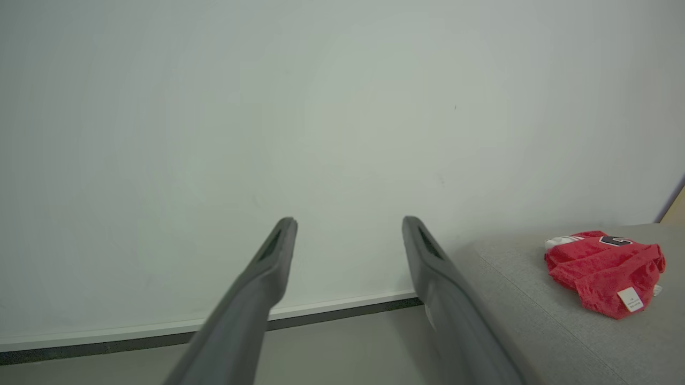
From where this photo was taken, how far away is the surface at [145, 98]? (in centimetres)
approximately 38.8 centimeters
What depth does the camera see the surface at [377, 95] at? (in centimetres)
approximately 50.1 centimeters
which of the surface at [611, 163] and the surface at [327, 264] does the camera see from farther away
the surface at [611, 163]
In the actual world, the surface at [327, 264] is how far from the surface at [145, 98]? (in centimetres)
approximately 48.7 centimeters
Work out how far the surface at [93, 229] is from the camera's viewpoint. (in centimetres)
approximately 44.0 centimeters
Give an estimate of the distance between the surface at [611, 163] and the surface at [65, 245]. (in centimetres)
approximately 145.9 centimeters
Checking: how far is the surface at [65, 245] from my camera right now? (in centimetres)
approximately 43.5 centimeters
